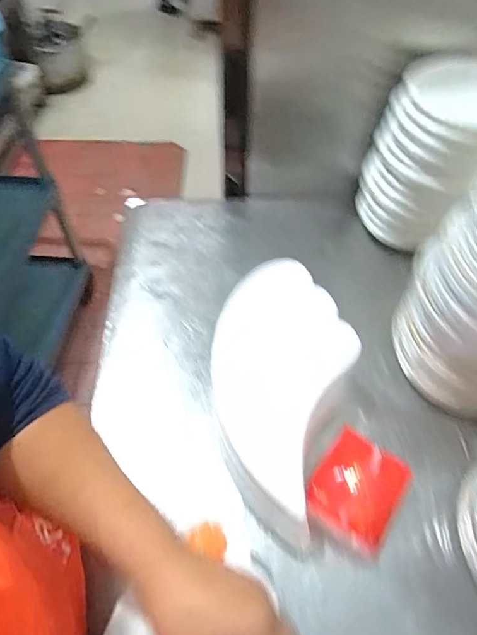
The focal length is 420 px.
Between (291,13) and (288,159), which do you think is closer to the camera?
(288,159)

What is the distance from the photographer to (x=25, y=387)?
1.106ft

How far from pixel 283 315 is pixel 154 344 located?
0.735 feet

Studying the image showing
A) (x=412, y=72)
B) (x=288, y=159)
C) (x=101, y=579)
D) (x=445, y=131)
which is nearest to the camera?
(x=101, y=579)

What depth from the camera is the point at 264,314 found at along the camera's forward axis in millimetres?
567

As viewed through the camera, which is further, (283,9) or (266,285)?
(283,9)

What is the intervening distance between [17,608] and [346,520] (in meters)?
0.334

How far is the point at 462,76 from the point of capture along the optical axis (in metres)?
0.599

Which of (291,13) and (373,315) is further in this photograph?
(291,13)

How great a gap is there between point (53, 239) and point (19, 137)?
0.624m

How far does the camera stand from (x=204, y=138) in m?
2.379

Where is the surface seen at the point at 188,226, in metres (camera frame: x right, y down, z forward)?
(-0.098, -0.181, 0.818)

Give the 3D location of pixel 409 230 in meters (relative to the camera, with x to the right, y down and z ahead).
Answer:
(0.290, -0.149, 0.701)

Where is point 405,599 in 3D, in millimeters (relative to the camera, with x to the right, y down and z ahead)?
(200, 334, 535)

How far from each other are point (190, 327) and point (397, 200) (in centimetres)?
40.5

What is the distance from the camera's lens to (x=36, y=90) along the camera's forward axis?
7.839 ft

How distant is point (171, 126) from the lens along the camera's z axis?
7.894 ft

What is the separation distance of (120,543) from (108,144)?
2.330 m

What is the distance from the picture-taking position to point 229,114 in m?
0.746

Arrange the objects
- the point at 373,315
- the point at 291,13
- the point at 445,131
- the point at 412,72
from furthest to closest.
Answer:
the point at 291,13 → the point at 373,315 → the point at 412,72 → the point at 445,131

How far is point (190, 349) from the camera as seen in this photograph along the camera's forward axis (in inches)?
25.78

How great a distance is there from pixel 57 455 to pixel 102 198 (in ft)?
6.365

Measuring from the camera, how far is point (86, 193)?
6.764 ft
